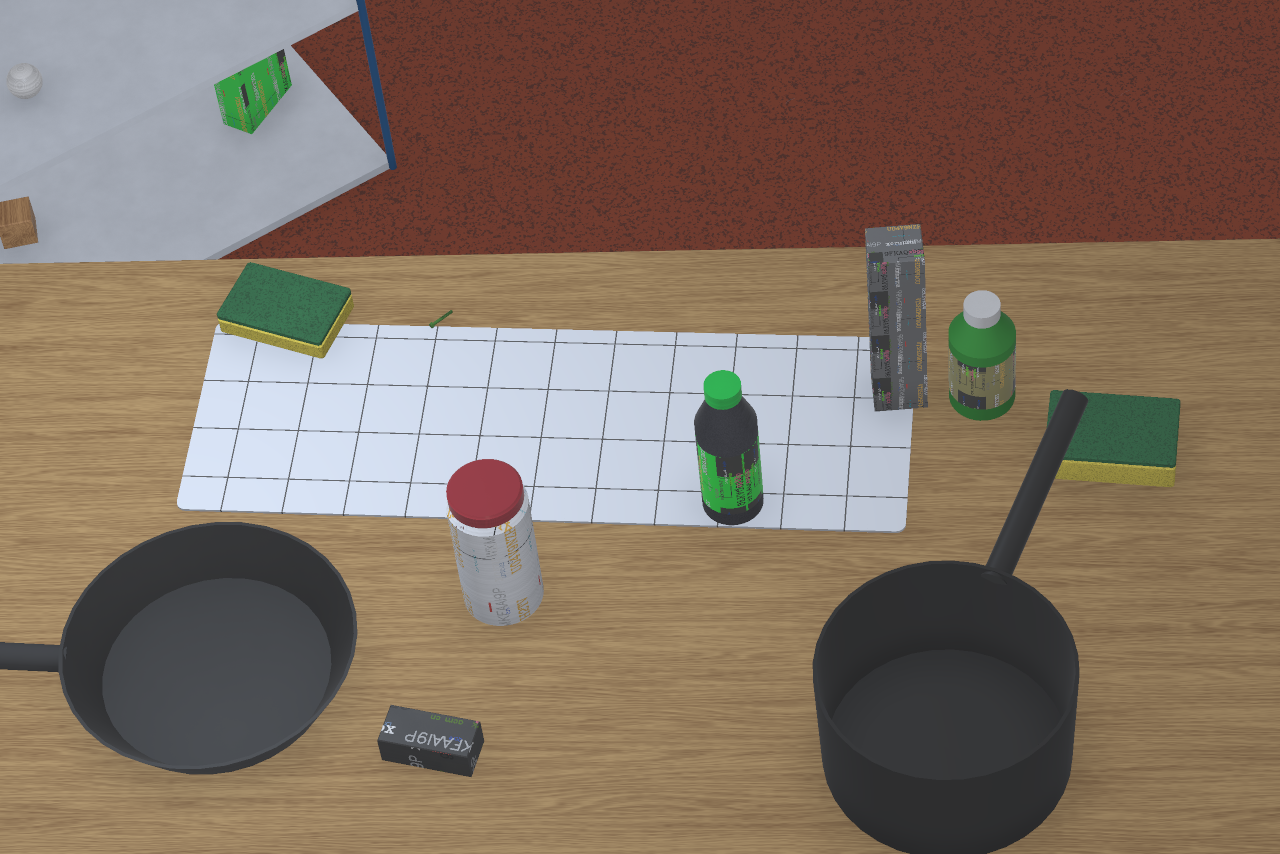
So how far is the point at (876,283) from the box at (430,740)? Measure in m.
0.51
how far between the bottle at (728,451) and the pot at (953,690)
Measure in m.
0.26
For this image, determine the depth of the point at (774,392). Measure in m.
2.93
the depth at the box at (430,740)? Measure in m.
2.70
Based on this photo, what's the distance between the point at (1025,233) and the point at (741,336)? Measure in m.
1.09
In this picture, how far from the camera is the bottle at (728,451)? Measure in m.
2.77
